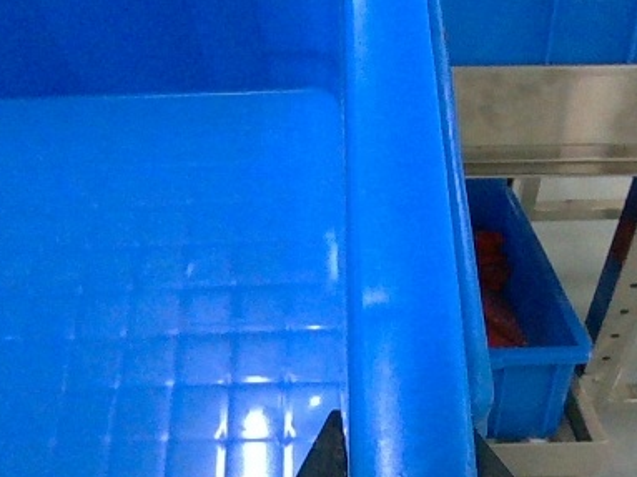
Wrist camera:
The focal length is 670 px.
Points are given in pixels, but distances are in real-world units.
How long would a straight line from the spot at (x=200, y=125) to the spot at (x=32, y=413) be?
143 millimetres

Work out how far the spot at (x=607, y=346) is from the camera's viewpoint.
902 millimetres

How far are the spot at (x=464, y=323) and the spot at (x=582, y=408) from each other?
961 millimetres

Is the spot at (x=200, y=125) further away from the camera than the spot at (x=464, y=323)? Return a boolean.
True

